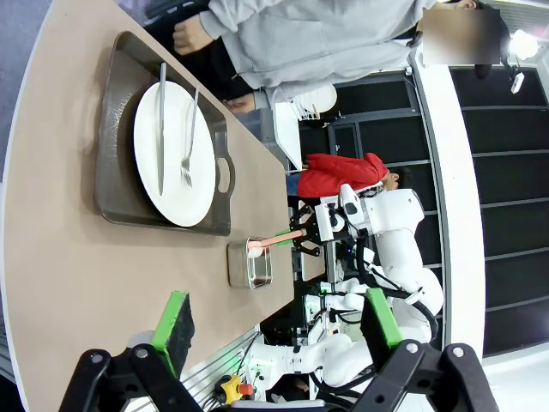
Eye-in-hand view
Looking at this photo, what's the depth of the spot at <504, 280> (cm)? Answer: 345.8 cm.
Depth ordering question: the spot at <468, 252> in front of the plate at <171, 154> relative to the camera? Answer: No.
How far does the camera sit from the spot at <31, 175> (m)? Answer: 0.256 m.
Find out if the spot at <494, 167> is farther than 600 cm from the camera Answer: No.
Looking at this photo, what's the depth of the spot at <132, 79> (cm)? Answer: 42.1 cm.
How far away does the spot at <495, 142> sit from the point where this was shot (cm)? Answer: 362.4 cm.
